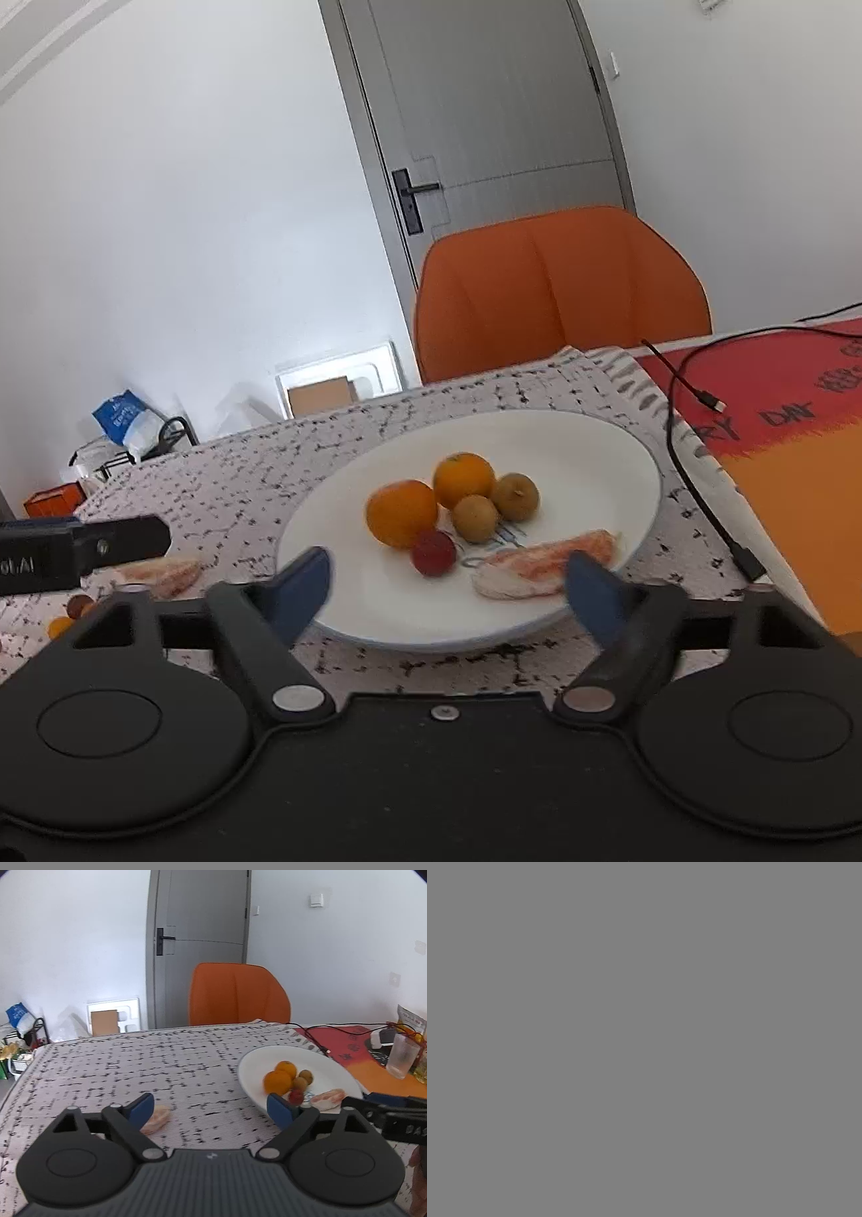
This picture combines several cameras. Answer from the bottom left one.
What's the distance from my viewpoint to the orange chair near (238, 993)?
Approx. 805 mm.
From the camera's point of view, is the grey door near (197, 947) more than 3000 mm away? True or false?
False.
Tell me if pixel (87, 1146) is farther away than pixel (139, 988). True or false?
False.
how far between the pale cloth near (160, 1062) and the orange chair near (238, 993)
Approx. 561 mm.
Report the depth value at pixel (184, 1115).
Approx. 247 mm.
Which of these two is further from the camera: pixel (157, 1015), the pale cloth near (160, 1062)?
Pixel (157, 1015).
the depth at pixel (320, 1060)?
Approx. 329 mm.
